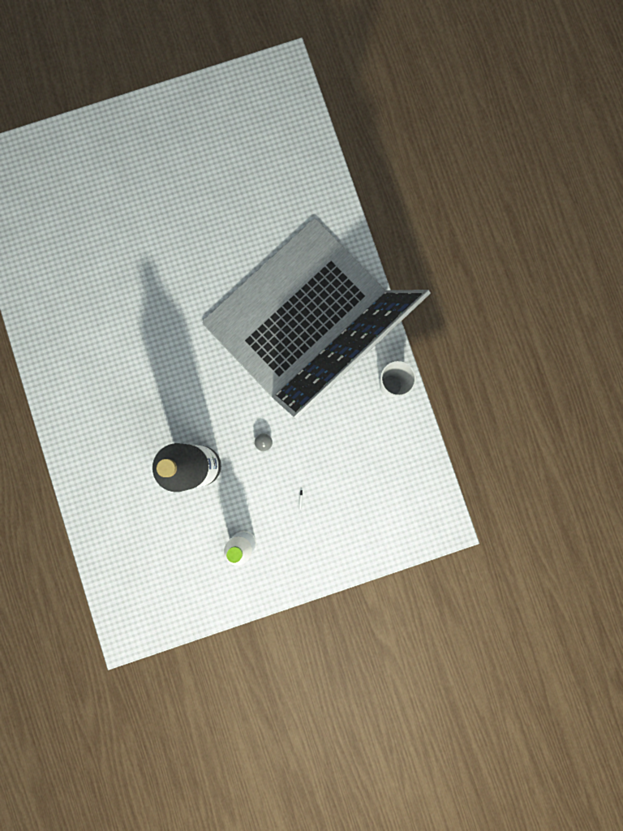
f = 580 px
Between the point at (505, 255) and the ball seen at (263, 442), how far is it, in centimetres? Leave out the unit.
124
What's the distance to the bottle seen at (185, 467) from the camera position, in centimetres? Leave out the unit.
101
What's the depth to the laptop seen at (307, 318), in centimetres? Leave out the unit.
129
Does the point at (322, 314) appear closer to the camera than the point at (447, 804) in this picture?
Yep
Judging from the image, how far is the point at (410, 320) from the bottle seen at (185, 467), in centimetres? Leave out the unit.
120
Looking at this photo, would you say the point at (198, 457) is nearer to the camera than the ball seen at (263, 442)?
Yep
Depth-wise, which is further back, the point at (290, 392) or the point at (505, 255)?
point at (505, 255)
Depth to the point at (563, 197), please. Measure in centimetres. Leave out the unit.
201
